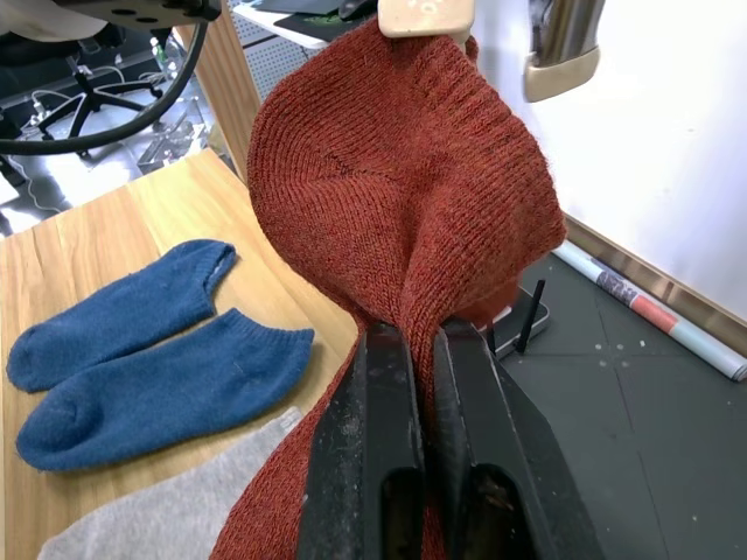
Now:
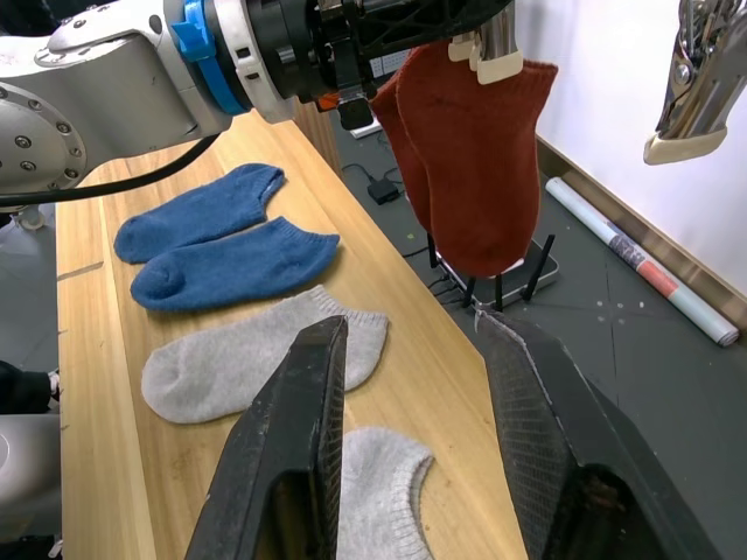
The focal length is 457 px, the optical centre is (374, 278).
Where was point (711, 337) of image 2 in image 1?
[723, 372]
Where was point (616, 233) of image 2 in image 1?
[603, 270]
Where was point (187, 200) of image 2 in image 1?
[110, 295]
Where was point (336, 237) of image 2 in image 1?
[310, 333]
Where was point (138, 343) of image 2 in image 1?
[26, 527]
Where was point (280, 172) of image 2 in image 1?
[230, 248]
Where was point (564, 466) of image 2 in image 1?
on the gripper
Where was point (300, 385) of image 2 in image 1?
on the gripper
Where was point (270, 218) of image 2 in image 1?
[219, 312]
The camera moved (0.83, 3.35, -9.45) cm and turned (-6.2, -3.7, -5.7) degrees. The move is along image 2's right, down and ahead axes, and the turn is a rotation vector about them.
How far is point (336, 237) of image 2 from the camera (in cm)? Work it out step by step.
Match in image 1: (310, 333)
Lens distortion: small
Without the rotation = (310, 333) rotated by (6.2, 3.7, 5.7) degrees = (338, 278)
Disparity in y = 278 - 237 = 41 px
Pixels from centre = 278 - 278 = 0 px
Depth = (focal length * move down - pixels from centre * move ahead) / disparity = (457 * 3.35 - 0 * (-9.45)) / 41 = (1530.95 - 0) / 41 = 1530.95 / 41 = 37.3 cm
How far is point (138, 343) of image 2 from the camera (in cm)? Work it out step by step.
Match in image 1: (26, 527)
Lens distortion: small
Without the rotation = (26, 527) rotated by (6.2, 3.7, 5.7) degrees = (66, 426)
Disparity in y = 426 - 343 = 83 px
Pixels from centre = 426 - 278 = 148 px
Depth = (focal length * move down - pixels from centre * move ahead) / disparity = (457 * 3.35 - 148 * (-9.45)) / 83 = (1530.95 - (-1398.6)) / 83 = 2929.55 / 83 = 35.3 cm
